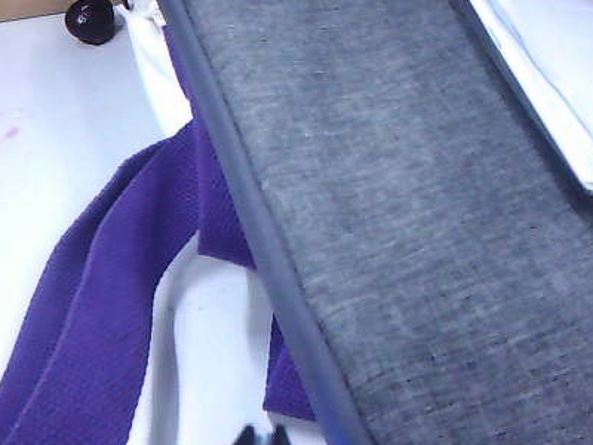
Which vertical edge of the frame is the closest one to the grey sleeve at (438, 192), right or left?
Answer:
right
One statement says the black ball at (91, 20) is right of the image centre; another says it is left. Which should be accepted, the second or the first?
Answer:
the second
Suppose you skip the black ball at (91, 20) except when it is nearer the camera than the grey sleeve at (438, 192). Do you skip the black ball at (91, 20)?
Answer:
yes
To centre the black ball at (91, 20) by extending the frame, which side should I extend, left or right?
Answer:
left
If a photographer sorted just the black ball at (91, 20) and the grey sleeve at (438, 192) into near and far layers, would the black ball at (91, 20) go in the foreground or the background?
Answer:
the background
